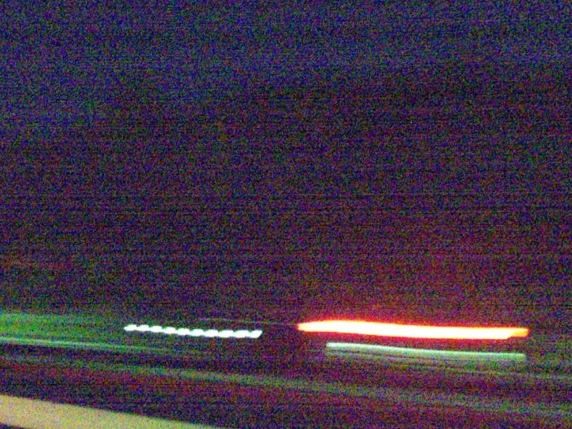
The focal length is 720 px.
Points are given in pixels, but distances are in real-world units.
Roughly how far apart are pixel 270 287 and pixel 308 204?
12.0 ft

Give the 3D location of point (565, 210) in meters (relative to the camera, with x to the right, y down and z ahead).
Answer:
(8.26, -0.05, 24.74)

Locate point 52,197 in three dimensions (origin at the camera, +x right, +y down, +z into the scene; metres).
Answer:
(-12.50, -1.01, 37.66)

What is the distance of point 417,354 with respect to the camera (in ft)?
37.2

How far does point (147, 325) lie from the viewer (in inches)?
1054

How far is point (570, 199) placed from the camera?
2551 centimetres

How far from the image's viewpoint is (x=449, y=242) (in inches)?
1060

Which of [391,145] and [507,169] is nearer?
[507,169]

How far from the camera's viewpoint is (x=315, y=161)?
31.4 metres

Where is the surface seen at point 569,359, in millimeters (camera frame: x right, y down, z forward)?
(3638, 1886, 10590)

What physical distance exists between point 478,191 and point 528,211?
181 cm

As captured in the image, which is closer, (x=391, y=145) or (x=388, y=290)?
(x=388, y=290)

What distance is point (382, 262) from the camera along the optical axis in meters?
28.6

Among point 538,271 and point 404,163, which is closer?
point 538,271

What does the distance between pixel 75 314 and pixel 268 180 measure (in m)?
11.0

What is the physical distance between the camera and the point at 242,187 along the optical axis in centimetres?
3268

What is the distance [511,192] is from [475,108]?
14.9 feet

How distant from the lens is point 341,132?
32.2 meters

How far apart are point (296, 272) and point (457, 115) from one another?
8.63 m

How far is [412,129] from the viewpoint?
30.5 metres

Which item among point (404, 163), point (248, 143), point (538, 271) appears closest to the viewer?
point (538, 271)

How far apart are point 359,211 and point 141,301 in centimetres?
1059

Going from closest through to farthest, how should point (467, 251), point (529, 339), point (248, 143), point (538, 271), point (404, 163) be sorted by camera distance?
1. point (529, 339)
2. point (538, 271)
3. point (467, 251)
4. point (404, 163)
5. point (248, 143)
